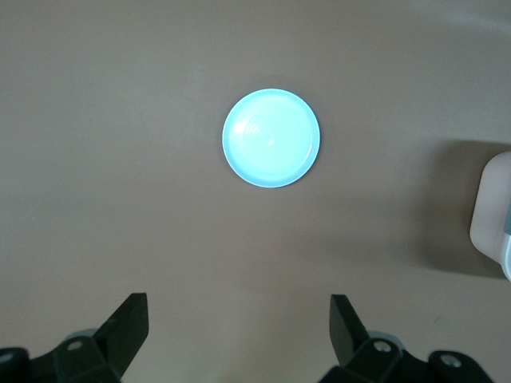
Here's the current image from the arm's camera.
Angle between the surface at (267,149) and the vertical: 87 deg
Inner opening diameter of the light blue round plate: 173 mm
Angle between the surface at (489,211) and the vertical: 8 deg
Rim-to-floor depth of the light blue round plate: 14 mm
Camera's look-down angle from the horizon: 81 deg
